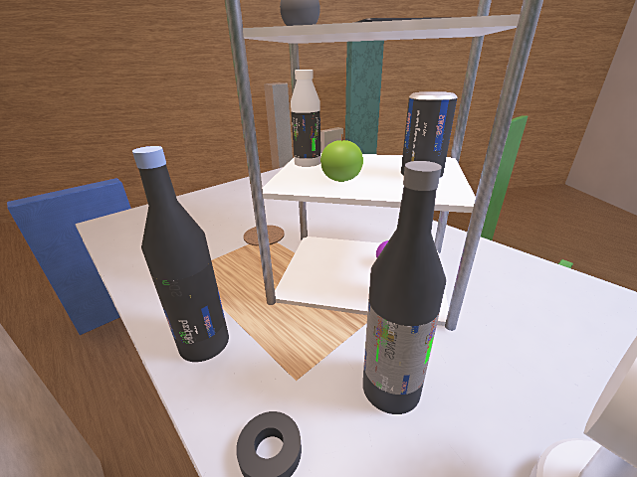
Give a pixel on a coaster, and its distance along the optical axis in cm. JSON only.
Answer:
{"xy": [273, 234], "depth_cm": 78.5}

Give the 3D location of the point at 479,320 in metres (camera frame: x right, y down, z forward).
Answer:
(0.266, 0.136, 0.521)

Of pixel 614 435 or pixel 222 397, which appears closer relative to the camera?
pixel 614 435

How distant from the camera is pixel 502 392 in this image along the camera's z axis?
41.0 centimetres

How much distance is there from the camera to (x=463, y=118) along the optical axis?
1.820 ft

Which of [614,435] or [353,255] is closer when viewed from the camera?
[614,435]

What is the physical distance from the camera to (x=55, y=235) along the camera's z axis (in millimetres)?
1531

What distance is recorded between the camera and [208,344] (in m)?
0.45

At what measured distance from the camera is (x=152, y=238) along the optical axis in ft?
1.21

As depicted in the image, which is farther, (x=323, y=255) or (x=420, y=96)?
(x=323, y=255)

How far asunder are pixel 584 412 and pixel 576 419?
0.057ft

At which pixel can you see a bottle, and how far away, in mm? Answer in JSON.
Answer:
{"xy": [404, 298], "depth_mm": 297}

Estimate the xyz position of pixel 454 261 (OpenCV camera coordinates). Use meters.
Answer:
(0.288, 0.050, 0.669)

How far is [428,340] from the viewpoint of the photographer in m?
0.33

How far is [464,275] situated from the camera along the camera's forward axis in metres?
0.45

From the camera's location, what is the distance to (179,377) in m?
0.44

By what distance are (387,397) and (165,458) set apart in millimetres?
1263

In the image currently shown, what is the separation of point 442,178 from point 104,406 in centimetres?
169.2

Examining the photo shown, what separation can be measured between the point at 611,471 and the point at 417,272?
0.21 m
